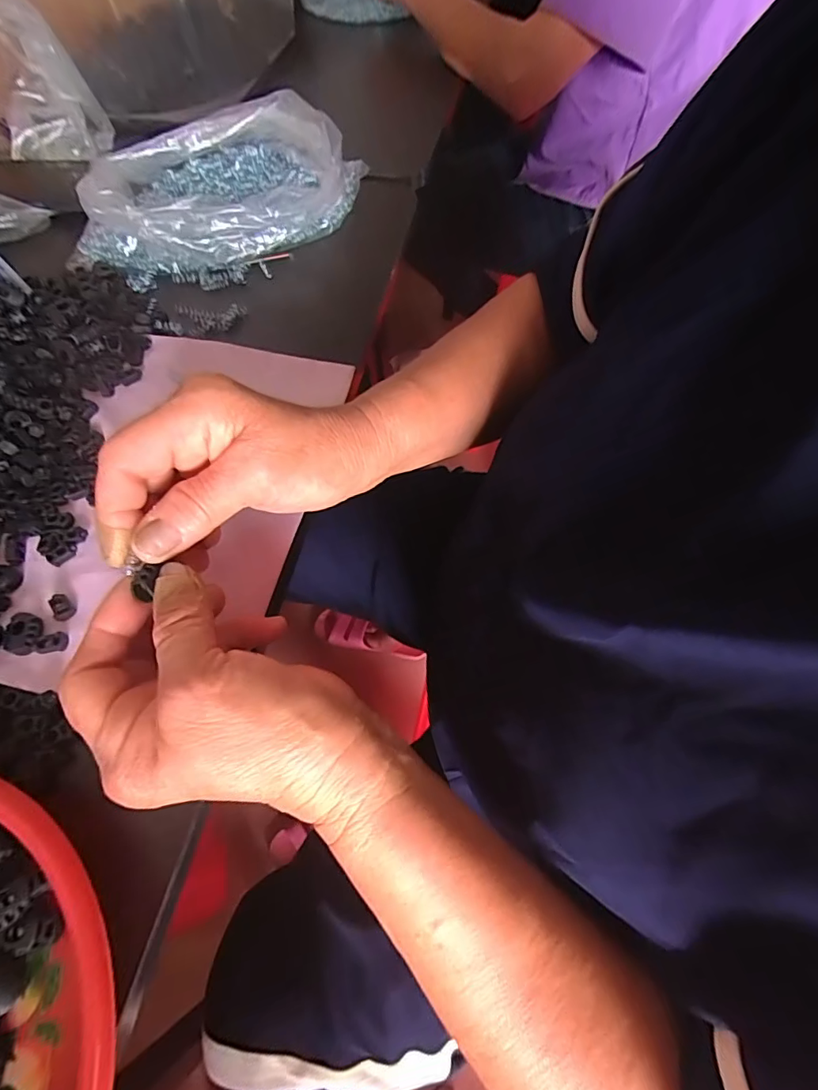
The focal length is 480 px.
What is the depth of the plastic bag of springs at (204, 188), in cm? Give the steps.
Opposite edges: (87, 265), (360, 161)
Physical span: about 24.9 cm
Apparent span = sqrt((360 - 87)^2 + (265 - 161)^2) = 292 px
Depth = focal length * physical span / apparent span = 480 * 24.9 / 292 = 40.9 cm
